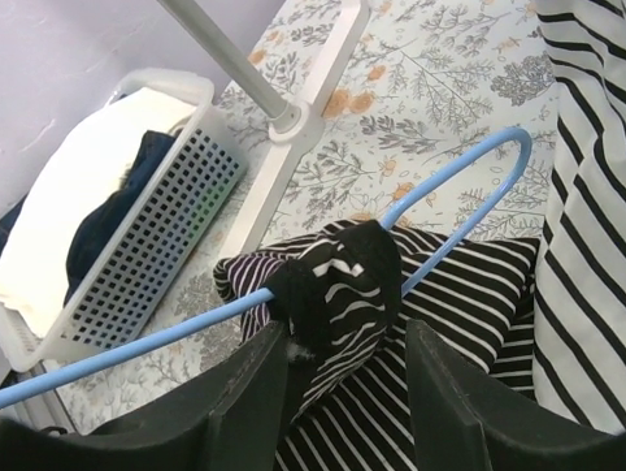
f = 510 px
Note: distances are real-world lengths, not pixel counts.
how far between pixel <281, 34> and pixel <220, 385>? 70.7 cm
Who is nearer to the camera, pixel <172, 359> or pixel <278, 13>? pixel <172, 359>
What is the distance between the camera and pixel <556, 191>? 31.1 cm
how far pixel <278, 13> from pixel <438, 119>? 40.6 cm
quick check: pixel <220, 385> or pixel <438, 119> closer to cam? pixel <220, 385>
